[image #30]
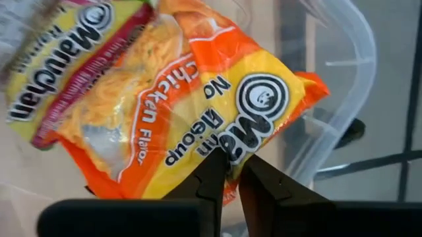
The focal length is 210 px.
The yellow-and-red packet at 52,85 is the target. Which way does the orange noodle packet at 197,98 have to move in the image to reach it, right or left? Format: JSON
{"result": "left"}
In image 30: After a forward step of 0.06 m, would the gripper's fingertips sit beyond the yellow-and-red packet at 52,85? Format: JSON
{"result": true}
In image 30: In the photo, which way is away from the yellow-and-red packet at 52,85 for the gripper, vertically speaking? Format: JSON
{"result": "down"}
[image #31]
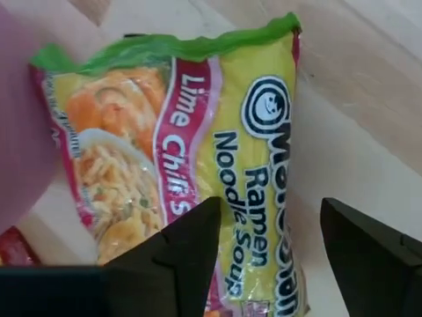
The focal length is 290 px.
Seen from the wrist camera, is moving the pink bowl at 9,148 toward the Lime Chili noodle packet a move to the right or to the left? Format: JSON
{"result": "right"}
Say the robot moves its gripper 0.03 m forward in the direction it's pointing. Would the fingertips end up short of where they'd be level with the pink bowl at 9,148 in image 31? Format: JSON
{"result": false}
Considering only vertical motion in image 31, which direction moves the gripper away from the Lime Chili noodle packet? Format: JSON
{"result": "down"}
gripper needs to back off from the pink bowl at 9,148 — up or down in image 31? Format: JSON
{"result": "down"}
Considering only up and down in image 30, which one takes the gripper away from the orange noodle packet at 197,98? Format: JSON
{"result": "down"}
